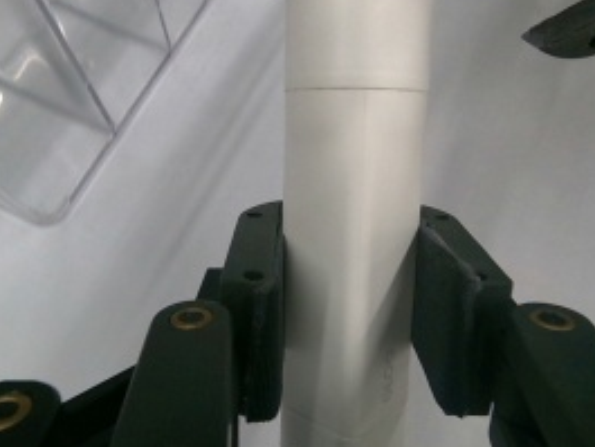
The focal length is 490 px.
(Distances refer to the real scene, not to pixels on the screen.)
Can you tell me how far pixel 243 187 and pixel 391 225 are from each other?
3.93 inches

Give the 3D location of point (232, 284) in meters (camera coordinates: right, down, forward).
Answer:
(-0.010, 0.010, 0.076)

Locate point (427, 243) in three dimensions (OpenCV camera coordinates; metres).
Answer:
(0.025, 0.004, 0.091)

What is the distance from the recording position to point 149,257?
6.75 inches

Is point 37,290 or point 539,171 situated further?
point 539,171

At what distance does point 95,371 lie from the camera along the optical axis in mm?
157

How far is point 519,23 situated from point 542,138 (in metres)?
0.06

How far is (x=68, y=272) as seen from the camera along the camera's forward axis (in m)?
0.17

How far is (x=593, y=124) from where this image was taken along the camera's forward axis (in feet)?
0.65

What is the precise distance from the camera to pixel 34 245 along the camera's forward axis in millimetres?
171

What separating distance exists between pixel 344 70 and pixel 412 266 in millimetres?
39

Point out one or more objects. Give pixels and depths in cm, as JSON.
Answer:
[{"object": "white plastic tube", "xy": [353, 250], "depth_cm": 8.7}]

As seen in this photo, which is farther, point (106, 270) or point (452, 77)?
point (452, 77)

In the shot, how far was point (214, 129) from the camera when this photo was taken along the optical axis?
19.0cm

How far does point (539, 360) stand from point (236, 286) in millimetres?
44

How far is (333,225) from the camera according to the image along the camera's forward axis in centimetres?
8.9

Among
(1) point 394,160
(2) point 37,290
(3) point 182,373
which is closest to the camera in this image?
(3) point 182,373

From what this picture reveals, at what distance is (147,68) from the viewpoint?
19.7cm
